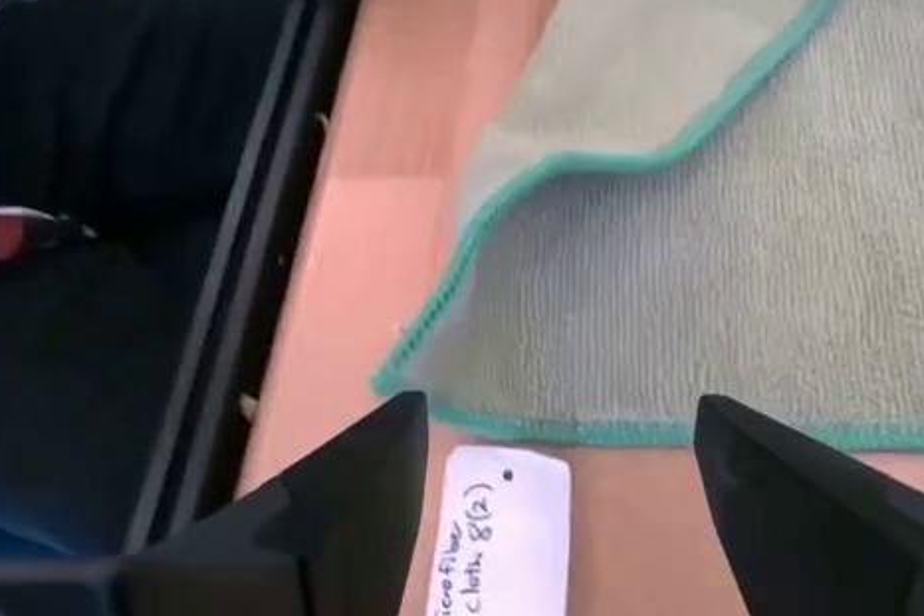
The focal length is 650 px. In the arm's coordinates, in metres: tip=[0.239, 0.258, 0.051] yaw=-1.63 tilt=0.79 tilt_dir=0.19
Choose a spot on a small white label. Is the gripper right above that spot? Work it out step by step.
Small white label: pixel (498, 551)
Going straight down, the gripper lands at: (614, 474)
Gap right in the picture ≈ -0.030 m
Gap up in the picture ≈ -0.019 m
Picture right, in the arm's axes = (cos(yaw), sin(yaw)) = (cos(-1.63), sin(-1.63)) = (-0.059, -0.998)
Picture up, in the arm's axes = (-sin(yaw), cos(yaw)) = (0.998, -0.059)
Move = gap right × picture right + gap up × picture up = -0.030 × (-0.059, -0.998) + (-0.019) × (0.998, -0.059) = (-0.017, 0.031) m
New position = tip + move = (0.239, 0.258) + (-0.017, 0.031) = (0.222, 0.289) m
Distance to move = √((-0.017)² + 0.031²) = 0.035 m
Lined up (within 0.02 m)? 0.035 ≥ 0.02, so no
